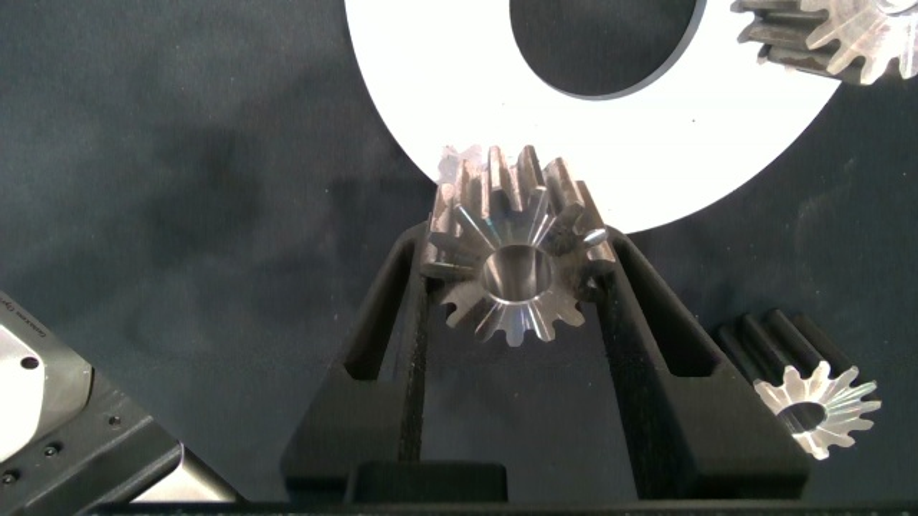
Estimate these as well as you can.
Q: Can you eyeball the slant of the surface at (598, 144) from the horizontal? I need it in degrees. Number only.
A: 3
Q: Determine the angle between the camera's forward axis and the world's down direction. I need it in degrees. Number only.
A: 29
